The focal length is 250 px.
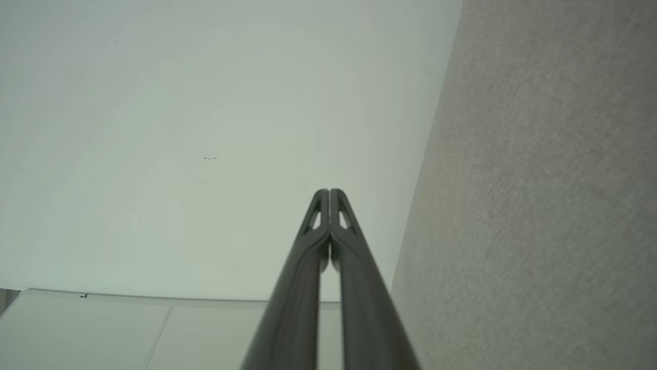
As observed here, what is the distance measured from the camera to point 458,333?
259 mm

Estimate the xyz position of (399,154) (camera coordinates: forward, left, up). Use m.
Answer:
(0.643, -0.186, 0.067)

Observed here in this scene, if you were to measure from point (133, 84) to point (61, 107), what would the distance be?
0.195 meters

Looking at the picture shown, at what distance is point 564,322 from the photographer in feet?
0.468

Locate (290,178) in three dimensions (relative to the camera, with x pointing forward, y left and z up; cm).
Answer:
(70.0, 10.3, 0.8)

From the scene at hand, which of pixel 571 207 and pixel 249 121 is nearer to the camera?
pixel 571 207

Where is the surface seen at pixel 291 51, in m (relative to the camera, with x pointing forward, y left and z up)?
(0.518, 0.073, 0.269)

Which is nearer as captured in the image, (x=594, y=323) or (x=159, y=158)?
(x=594, y=323)

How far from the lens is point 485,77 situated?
0.741 ft

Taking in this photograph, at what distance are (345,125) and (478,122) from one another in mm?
390

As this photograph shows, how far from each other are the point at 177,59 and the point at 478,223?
640 mm

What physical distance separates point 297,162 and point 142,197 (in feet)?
1.495

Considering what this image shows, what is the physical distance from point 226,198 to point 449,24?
678mm

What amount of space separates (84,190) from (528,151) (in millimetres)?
992

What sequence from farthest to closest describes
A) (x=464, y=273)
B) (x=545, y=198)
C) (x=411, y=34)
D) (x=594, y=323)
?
(x=411, y=34)
(x=464, y=273)
(x=545, y=198)
(x=594, y=323)

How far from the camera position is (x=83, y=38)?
20.25 inches

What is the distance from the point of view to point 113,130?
60.8 cm

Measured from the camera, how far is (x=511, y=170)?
7.43 inches

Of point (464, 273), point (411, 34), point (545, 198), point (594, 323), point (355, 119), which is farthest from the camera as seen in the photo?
point (355, 119)

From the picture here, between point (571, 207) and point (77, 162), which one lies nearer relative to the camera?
point (571, 207)

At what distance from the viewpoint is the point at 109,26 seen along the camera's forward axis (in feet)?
1.663

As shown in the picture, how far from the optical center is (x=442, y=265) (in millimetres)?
306

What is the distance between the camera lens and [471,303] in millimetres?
237
